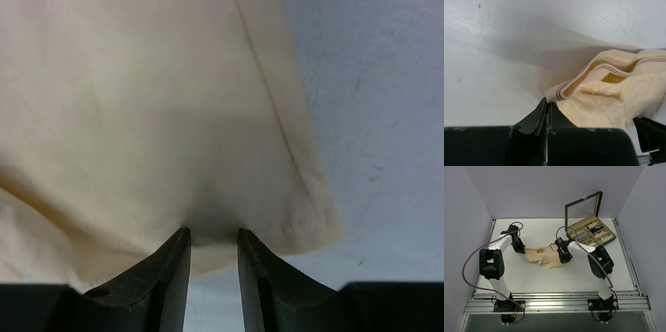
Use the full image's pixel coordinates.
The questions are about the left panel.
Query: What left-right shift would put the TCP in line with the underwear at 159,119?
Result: Left 1.8 cm.
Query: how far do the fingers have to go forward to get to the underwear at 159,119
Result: About 1.4 cm.
